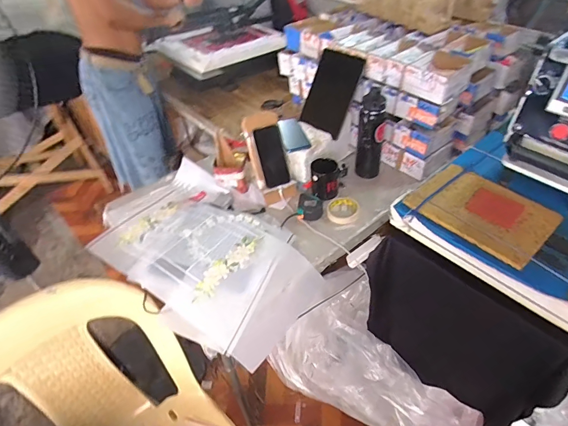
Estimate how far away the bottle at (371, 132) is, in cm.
113.1
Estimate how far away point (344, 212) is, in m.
1.065
